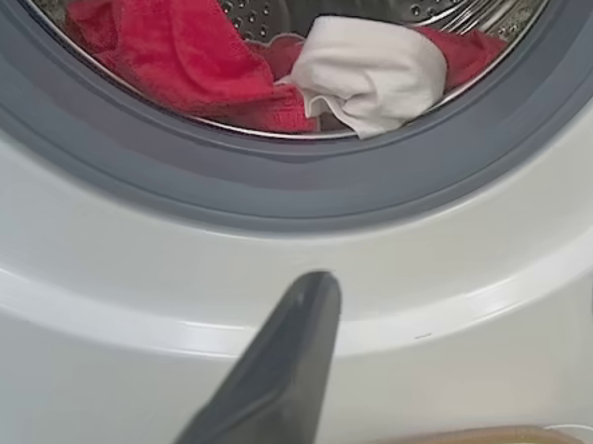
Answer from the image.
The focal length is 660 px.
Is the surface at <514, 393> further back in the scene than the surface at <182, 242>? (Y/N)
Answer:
Y.
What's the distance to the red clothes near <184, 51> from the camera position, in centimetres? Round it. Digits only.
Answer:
37
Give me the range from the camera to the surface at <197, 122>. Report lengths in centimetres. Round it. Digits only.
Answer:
37
